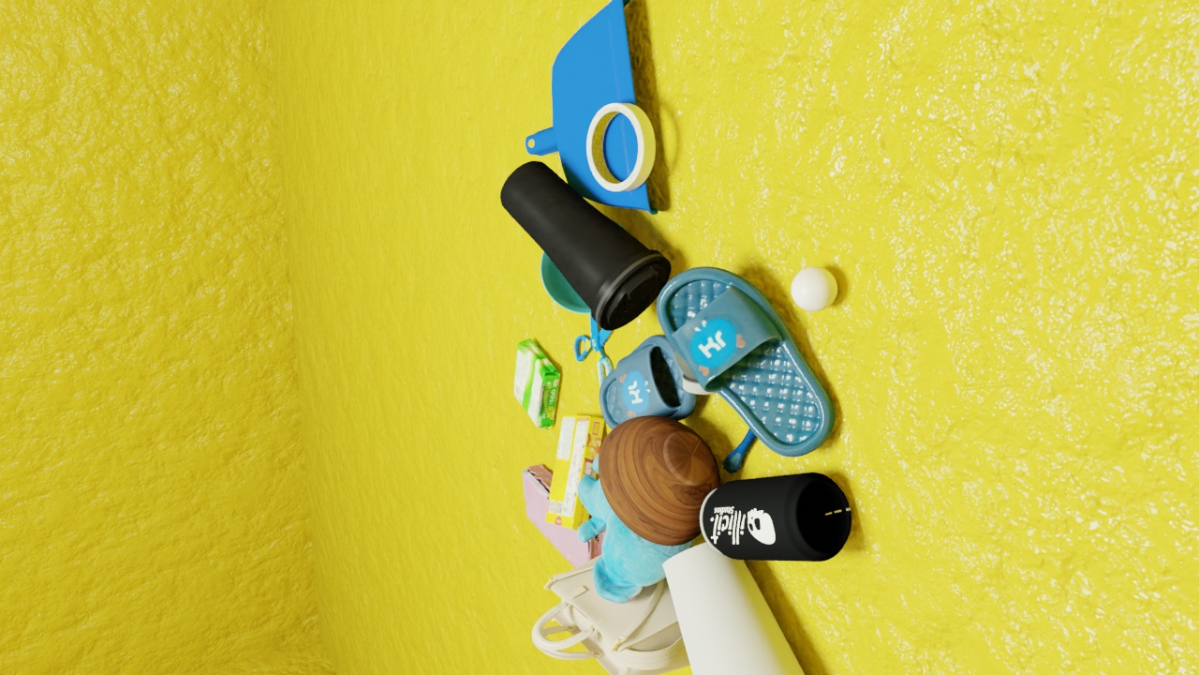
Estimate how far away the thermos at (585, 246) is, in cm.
99.1
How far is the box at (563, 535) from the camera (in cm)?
125.9
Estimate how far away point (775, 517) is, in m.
0.795
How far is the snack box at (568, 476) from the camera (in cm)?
117.5
